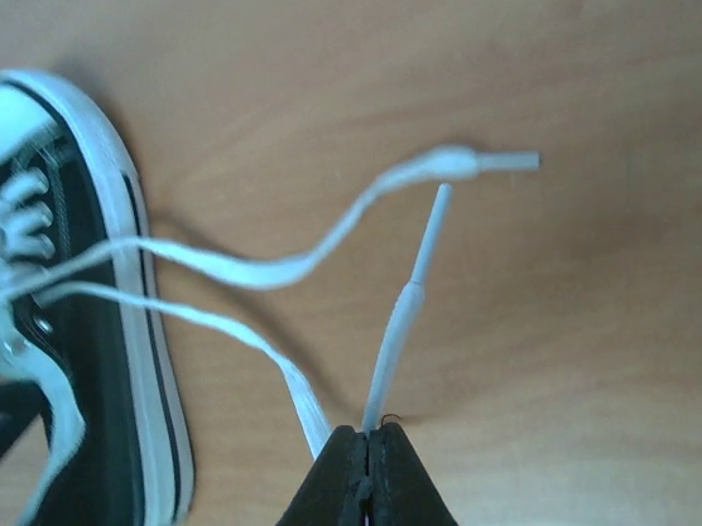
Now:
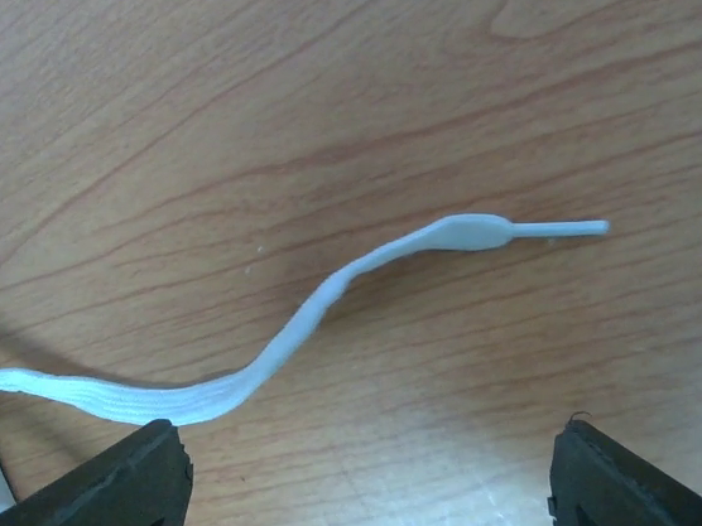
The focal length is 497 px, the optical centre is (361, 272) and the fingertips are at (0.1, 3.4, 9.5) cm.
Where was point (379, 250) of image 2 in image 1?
[400, 177]
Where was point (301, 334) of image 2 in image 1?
[347, 229]
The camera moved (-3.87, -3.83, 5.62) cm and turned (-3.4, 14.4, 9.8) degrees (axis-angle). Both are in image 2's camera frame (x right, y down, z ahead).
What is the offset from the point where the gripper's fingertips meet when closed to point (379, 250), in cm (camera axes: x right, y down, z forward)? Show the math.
Match in image 1: (400, 177)
Lens distortion: small
With the camera's turn undone = (400, 177) rotated by (3.4, -14.4, -9.8) degrees = (254, 150)
Disparity in x = 254 − 379 = -125 px
Pixels from centre = 254 − 361 = -107 px
Depth = (focal length × move right − pixels from centre × move ahead) / disparity = (497 × (-3.87) − (-107) × 5.62) / (-125) = (-1923.39 − (-601.34)) / (-125) = -1322.05 / (-125) = 10.6 cm
Right of the camera = (x − centre x) × depth / focal length = (379 − 361) × 10.6 / 497 = 0.4 cm
Down from the camera = (y − centre y) × depth / focal length = (250 − 272) × 10.6 / 497 = -0.5 cm
From the fingertips = (right, down, depth) − fingertips = (0.4, -0.5, 10.6) − (0.1, 3.4, 9.5) = (0.3, -3.9, 1.1) cm
Between the fingers? no
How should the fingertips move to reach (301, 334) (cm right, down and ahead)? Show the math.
Match in image 1: (347, 229)
Lens distortion: small
With the camera's turn undone = (347, 229) rotated by (3.4, -14.4, -9.8) degrees = (208, 211)
Disparity in y = 211 − 334 = -123 px
Pixels from centre = 211 − 272 = -61 px
Depth = (focal length × move down − pixels from centre × move ahead) / disparity = (497 × (-3.83) − (-61) × 5.62) / (-123) = (-1903.51 − (-342.82)) / (-123) = -1560.69 / (-123) = 12.7 cm
Right of the camera = (x − centre x) × depth / focal length = (301 − 361) × 12.7 / 497 = -1.5 cm
Down from the camera = (y − centre y) × depth / focal length = (334 − 272) × 12.7 / 497 = 1.6 cm
From the fingertips = (right, down, depth) − fingertips = (-1.5, 1.6, 12.7) − (0.1, 3.4, 9.5) = (-1.6, -1.8, 3.2) cm
Between the fingers? no
